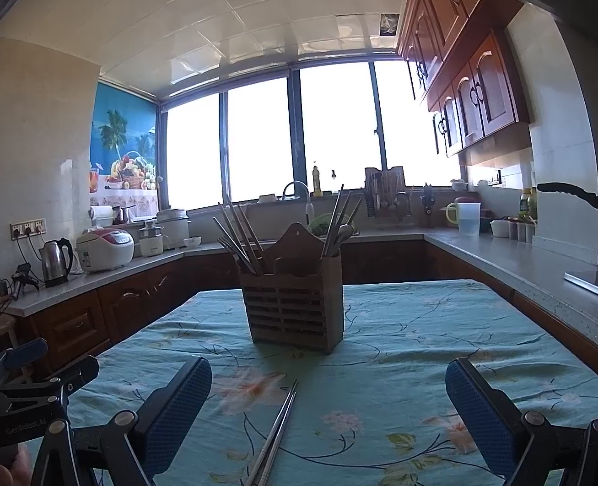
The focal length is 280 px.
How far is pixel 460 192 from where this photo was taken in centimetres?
178.5

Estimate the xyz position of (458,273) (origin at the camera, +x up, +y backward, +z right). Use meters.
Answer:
(-0.091, -0.826, 0.526)

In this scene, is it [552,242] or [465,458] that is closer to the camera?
[465,458]

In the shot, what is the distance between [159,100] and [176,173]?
0.806 m

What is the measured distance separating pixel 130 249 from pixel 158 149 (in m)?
1.449

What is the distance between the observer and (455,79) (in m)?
1.160

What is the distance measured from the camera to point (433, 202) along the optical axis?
162.5 centimetres

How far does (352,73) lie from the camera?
78.43 inches

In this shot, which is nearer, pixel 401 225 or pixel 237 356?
pixel 237 356

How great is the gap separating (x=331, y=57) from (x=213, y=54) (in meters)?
0.942

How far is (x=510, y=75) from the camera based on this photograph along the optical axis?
66.2cm

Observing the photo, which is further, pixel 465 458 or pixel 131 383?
pixel 131 383

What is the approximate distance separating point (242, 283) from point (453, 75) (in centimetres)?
148.7

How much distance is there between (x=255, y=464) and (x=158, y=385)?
20.2 cm

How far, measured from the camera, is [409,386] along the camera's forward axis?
0.265 metres

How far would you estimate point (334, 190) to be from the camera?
202.9cm

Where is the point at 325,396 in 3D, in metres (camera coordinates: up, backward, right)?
(-0.166, -0.272, 0.026)

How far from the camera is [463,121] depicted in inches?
47.00

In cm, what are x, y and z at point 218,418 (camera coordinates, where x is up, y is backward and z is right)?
(-18.0, -24.5, -8.9)

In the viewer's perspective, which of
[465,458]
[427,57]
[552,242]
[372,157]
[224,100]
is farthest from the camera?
[224,100]

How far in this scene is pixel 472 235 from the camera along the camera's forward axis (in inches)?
44.95

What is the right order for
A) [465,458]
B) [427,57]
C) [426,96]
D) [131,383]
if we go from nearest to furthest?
[465,458], [131,383], [427,57], [426,96]

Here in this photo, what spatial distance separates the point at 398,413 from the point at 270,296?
0.799 feet
